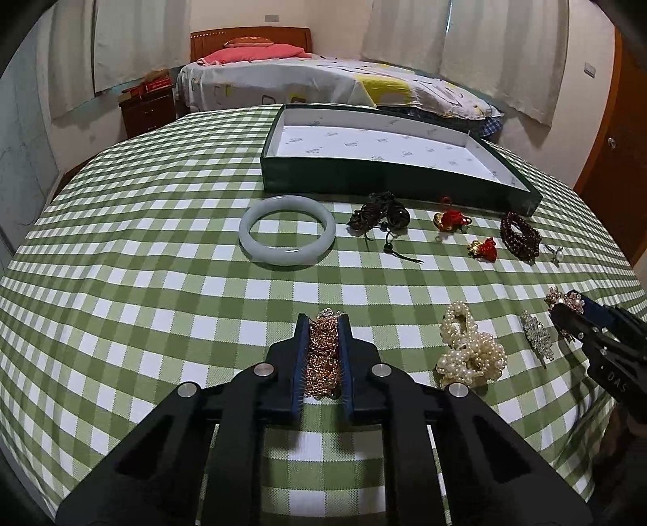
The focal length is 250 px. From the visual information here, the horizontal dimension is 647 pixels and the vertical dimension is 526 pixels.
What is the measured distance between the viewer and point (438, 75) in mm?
1333

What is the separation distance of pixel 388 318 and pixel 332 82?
64.3 centimetres

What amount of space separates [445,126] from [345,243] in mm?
340

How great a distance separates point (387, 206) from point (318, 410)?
15.8 cm

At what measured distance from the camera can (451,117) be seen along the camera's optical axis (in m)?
0.816

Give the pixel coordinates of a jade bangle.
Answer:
[288, 231]

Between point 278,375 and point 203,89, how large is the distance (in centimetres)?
171.2

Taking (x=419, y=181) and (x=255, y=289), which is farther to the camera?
(x=419, y=181)

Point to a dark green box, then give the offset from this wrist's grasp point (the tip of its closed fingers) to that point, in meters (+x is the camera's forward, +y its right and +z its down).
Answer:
(363, 178), offset (0.072, 0.034, -0.105)

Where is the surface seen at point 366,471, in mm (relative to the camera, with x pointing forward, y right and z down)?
(79, 19, 91)

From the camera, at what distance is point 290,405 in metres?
0.061

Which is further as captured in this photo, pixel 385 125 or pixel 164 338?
pixel 385 125

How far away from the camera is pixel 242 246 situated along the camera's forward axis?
16.6 cm

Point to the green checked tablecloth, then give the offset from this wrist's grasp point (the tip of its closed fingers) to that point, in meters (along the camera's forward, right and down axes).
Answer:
[141,242], offset (0.031, -0.146, -0.049)

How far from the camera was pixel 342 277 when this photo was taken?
0.154 meters

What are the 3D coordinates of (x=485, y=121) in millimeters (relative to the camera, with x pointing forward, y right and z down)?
(1079, 965, -829)

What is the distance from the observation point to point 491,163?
12.04 inches

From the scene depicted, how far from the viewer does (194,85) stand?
124.4cm

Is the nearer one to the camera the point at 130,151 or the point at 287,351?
the point at 287,351

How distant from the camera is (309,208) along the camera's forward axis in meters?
0.191
